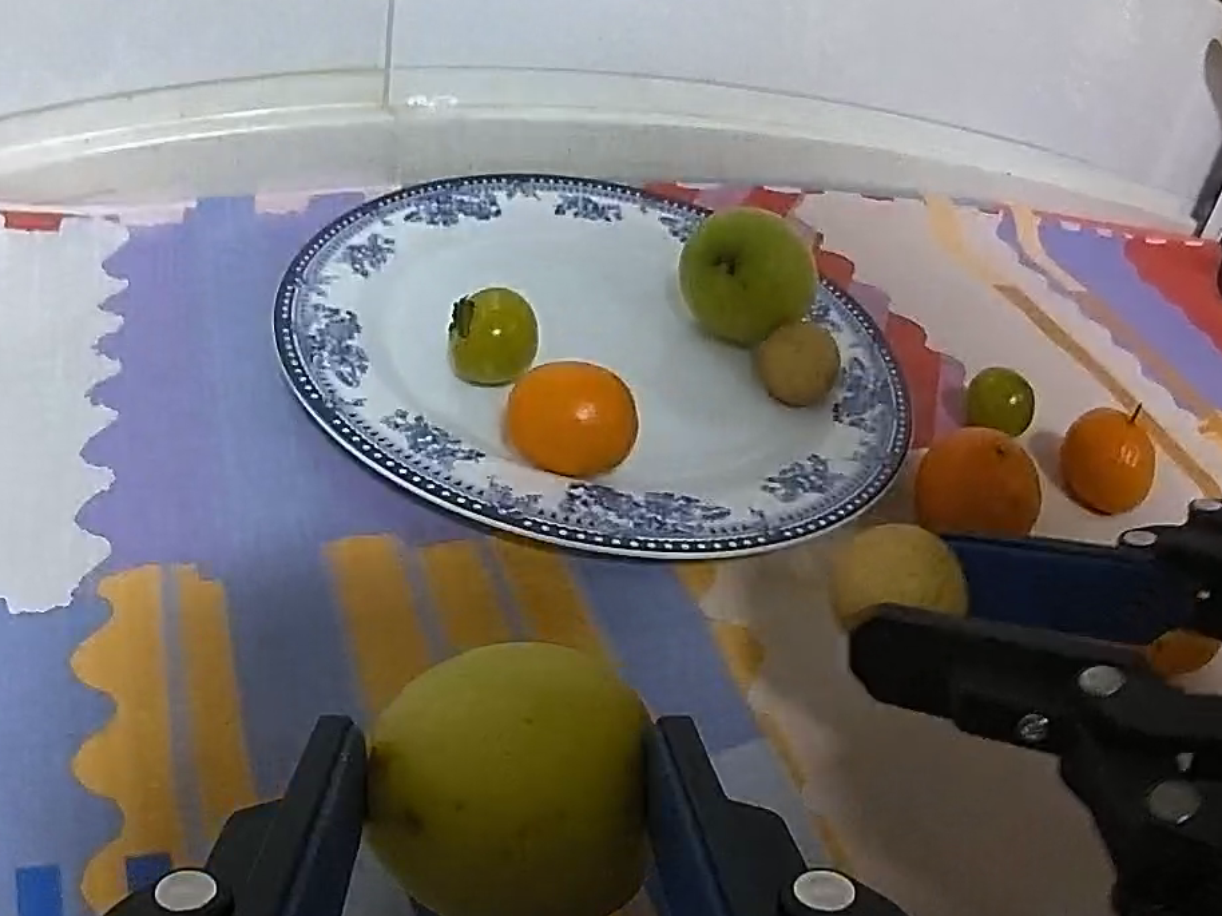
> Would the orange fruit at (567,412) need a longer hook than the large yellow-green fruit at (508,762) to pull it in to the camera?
yes
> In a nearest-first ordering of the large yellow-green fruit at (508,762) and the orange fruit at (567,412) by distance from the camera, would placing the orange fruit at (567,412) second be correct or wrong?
correct
